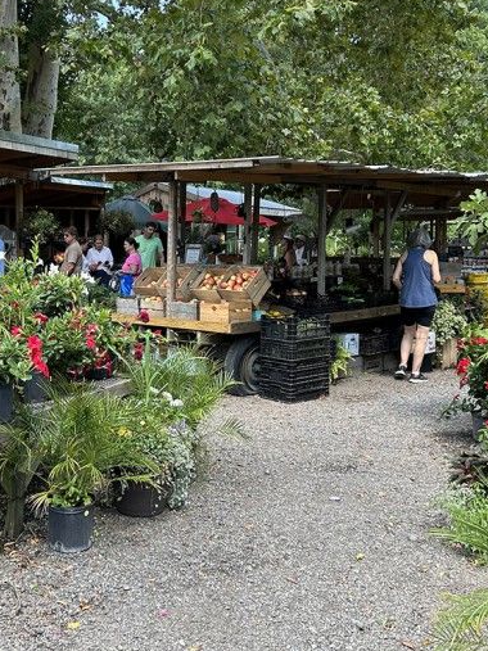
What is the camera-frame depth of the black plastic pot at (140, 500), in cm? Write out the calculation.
Edges: (114, 503), (166, 507)
True span across the view ≈ 30.1 cm
Span in pixels = √((166 − 114)² + (507 − 503)²) = 52 px
Focal length ≈ 760 px
Distance from the camera = focal length × true span ÷ span in pixels = 760 × 30.1 ÷ 52 = 439.9 cm
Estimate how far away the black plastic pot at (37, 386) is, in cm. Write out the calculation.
Edges: (36, 372), (36, 403)
True span across the view ≈ 17.8 cm
Span in pixels = 403 − 372 = 31 px
Distance from the camera = focal length × true span ÷ span in pixels = 760 × 17.8 ÷ 31 = 436.4 cm
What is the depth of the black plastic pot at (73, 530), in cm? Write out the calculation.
Edges: (47, 530), (93, 530)
True span across the view ≈ 23.5 cm
Span in pixels = 93 − 47 = 46 px
Distance from the camera = focal length × true span ÷ span in pixels = 760 × 23.5 ÷ 46 = 388.3 cm
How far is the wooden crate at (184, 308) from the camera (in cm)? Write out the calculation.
Edges: (165, 310), (198, 310)
True span across the view ≈ 35.1 cm
Span in pixels = 198 − 165 = 33 px
Distance from the camera = focal length × true span ÷ span in pixels = 760 × 35.1 ÷ 33 = 808.4 cm
